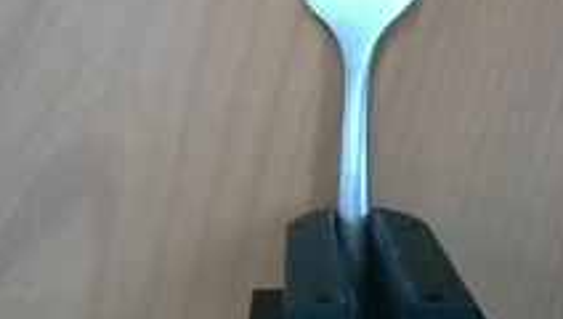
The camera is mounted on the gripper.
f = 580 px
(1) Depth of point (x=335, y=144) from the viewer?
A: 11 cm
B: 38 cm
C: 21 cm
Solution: A
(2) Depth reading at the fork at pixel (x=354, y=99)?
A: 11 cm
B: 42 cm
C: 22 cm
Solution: A
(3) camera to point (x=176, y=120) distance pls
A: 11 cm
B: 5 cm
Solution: A
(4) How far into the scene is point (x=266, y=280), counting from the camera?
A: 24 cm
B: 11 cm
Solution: B
